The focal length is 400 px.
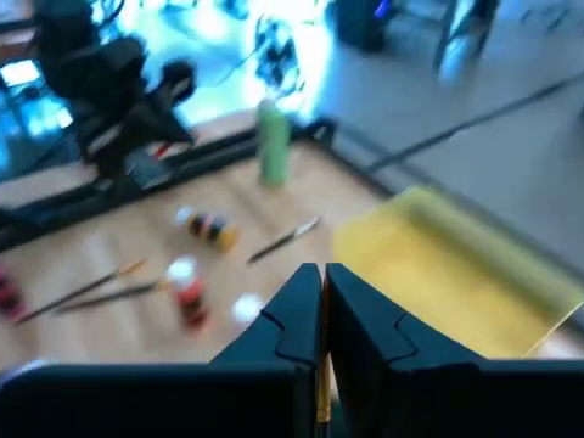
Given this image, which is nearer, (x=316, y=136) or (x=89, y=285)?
(x=89, y=285)

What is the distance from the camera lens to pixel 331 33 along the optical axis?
12.367ft

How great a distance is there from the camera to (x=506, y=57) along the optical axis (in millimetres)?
3305

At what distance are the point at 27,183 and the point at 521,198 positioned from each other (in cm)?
206.5

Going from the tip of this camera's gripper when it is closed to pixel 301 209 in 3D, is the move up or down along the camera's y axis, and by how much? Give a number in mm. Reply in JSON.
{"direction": "up", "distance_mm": 33}

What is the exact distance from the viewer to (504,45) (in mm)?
3486

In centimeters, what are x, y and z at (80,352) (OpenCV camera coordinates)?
(-24.9, 15.7, 46.5)

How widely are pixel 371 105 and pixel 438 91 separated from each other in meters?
0.554

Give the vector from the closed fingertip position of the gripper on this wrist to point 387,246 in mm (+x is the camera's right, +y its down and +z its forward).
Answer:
(133, 23, 486)

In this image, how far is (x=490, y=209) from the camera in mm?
1914

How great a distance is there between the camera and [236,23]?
12.620 feet

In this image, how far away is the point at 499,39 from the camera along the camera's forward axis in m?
3.609

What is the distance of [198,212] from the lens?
0.649 m

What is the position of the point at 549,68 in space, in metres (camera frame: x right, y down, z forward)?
(2.062, -1.204, 3.131)

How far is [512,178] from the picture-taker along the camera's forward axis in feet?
6.870

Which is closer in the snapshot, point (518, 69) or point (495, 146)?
point (495, 146)

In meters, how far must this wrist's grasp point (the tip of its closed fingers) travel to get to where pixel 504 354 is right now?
0.450

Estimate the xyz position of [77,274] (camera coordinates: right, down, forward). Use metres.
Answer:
(-0.301, 0.077, 0.552)

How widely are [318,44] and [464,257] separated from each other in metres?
3.408

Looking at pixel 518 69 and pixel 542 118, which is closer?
pixel 542 118

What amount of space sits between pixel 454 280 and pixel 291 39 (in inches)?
95.54

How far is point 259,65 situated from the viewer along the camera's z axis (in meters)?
2.417

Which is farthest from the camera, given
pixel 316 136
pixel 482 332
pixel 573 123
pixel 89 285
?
pixel 573 123

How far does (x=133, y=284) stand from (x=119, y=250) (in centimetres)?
7.4

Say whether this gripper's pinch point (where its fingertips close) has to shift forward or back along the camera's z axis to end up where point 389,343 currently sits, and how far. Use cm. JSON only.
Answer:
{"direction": "back", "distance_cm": 4.6}

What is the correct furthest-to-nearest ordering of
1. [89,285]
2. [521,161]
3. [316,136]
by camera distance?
[521,161] → [316,136] → [89,285]

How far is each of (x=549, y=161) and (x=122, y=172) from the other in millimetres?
2345
